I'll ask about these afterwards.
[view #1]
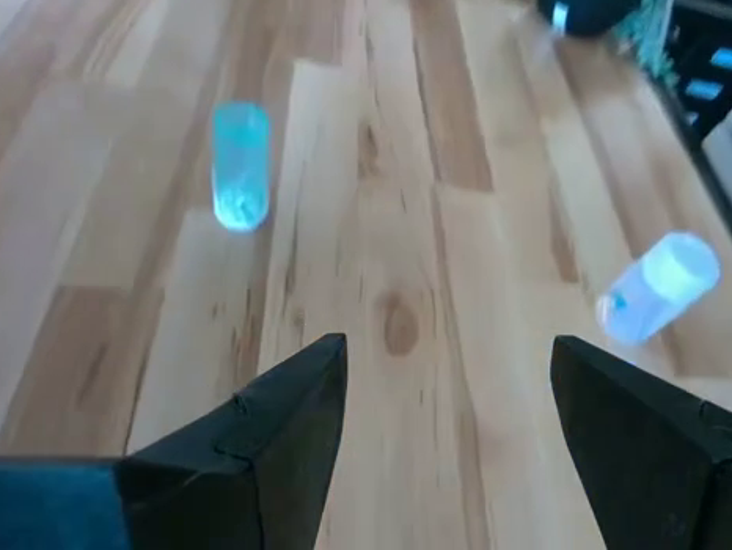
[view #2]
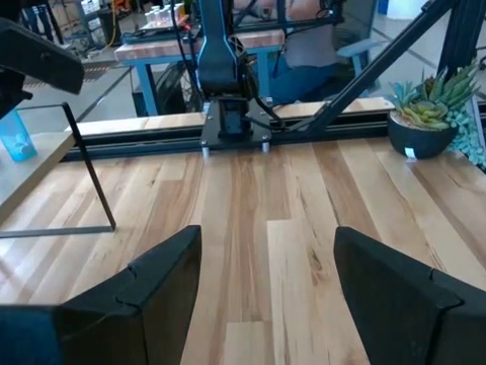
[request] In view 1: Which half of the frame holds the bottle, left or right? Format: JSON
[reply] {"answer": "right"}
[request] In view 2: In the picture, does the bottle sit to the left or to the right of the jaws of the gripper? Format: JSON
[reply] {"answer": "left"}
